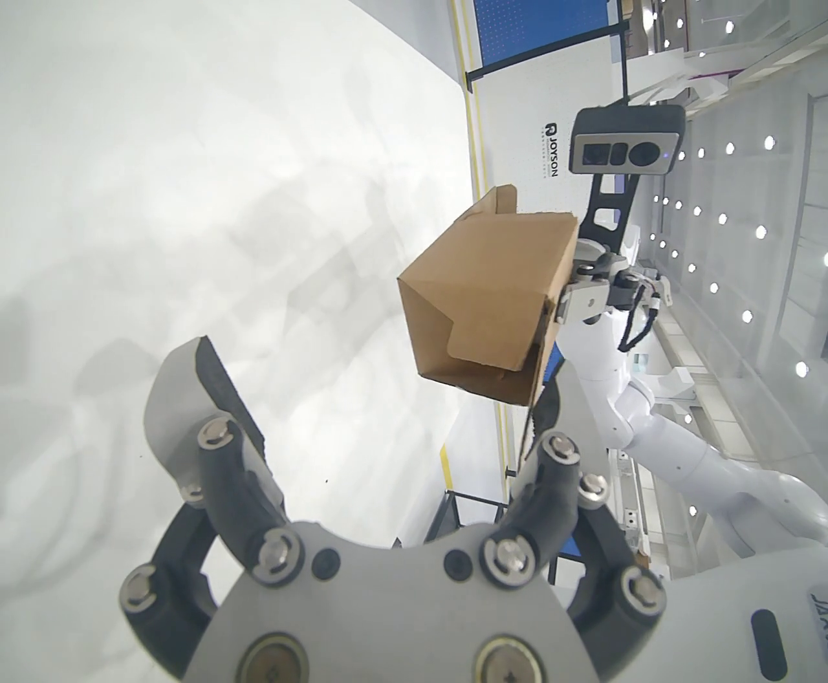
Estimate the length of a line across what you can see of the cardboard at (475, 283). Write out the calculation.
Actual size ≈ 8.3 cm
Endpoints: (410, 263), (555, 309)
Size in pixels = √((555 - 410)² + (309 - 263)²) = 152 px
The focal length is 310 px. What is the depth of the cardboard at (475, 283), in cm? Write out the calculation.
Distance = focal length × actual size / size in pixels = 310 × 8.3 / 152 = 16.9 cm
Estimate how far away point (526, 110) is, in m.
2.363
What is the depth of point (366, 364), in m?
0.334
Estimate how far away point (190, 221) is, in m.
0.168
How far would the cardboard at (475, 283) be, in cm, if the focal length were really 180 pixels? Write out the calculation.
Distance = focal length × actual size / size in pixels = 180 × 8.3 / 152 = 9.8 cm
